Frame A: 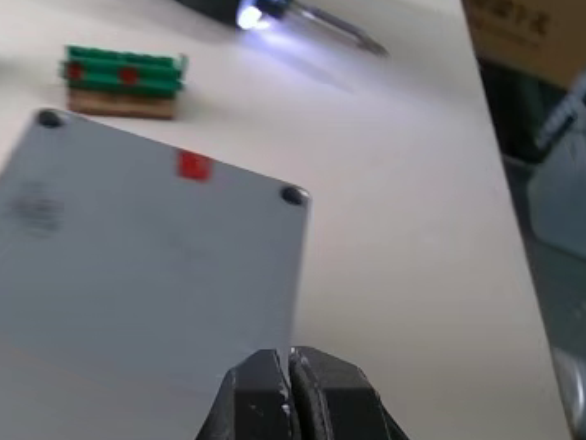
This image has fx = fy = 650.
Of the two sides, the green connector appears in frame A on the left.
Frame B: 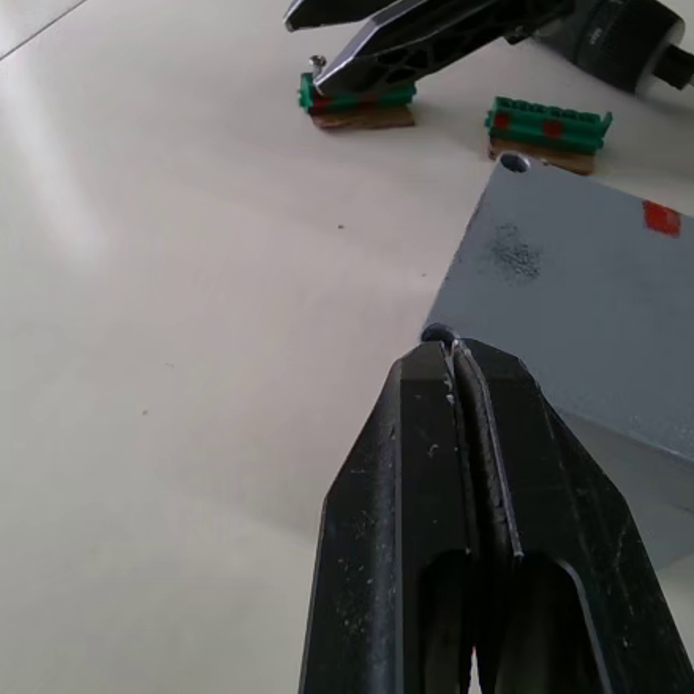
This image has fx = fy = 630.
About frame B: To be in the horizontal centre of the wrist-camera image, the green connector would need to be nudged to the left.
